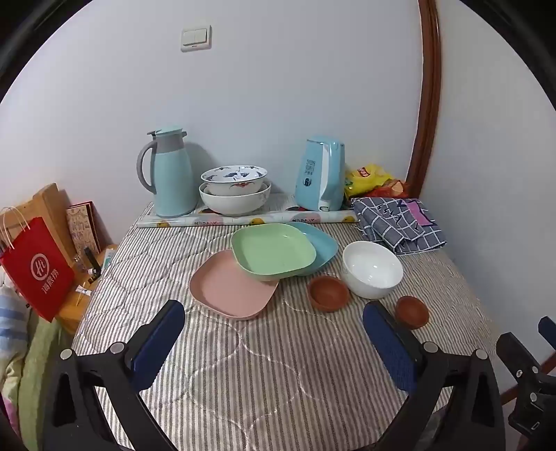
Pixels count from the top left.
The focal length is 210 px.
Q: Which is closer to where the photo was taken from, pixel <355, 193> or pixel <181, 240>?
A: Pixel <181, 240>.
Q: Need the closer of pixel <157, 266> and pixel <237, 113> to the camera.
A: Pixel <157, 266>.
Q: I need to know which of pixel <440, 160> and pixel <406, 267> is farther from the camera.
A: Pixel <440, 160>.
Q: Could you work out the distance between pixel <406, 267> and pixel <440, 160>? (in inches) Round it.
A: 19 inches.
Q: I'd like the distance from the camera to pixel <225, 130>. (in inches) Round it.
A: 22 inches.
